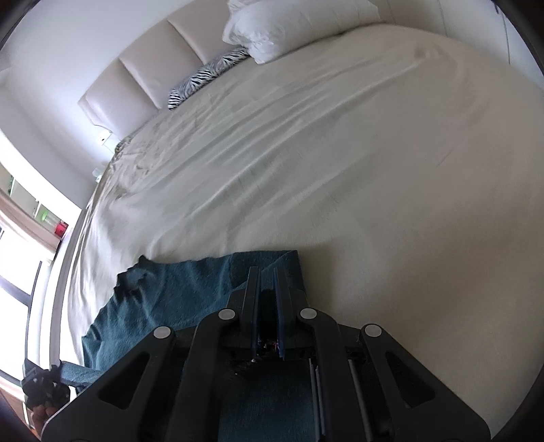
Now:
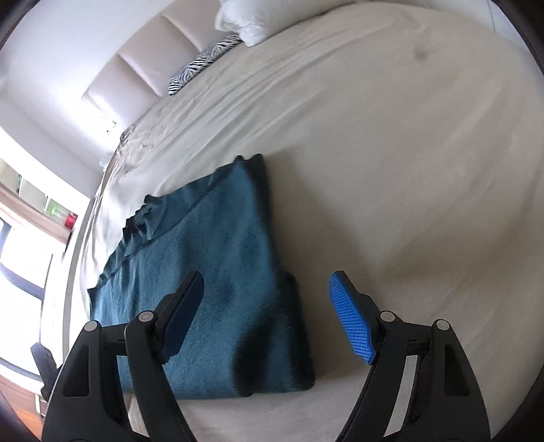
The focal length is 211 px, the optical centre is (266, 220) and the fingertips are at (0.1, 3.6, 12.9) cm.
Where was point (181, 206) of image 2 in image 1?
[184, 287]
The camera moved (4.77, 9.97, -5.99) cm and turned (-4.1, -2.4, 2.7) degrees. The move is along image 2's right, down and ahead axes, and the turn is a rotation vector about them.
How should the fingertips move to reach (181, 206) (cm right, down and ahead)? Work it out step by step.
Same point in image 1: (184, 287)
Lens distortion: too large to triangulate
Depth: about 31.8 cm
Right of the camera: about -13.6 cm
Down from the camera: about -2.1 cm
From the fingertips = (right, down, depth) - fingertips = (-13.6, -2.1, 31.8) - (0.1, 3.6, 12.9) = (-13.7, -5.7, 18.9) cm
If I closed now, would that point be between the fingertips? no
